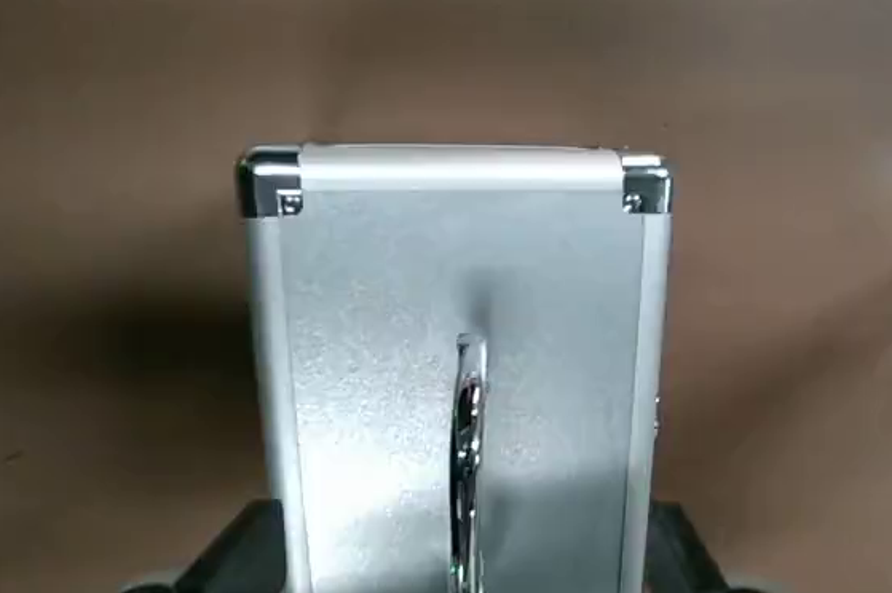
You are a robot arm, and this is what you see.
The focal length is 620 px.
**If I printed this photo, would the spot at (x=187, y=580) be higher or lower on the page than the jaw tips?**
lower

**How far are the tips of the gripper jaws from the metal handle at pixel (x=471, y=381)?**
~71 mm

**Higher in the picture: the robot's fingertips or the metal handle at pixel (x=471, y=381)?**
the metal handle at pixel (x=471, y=381)

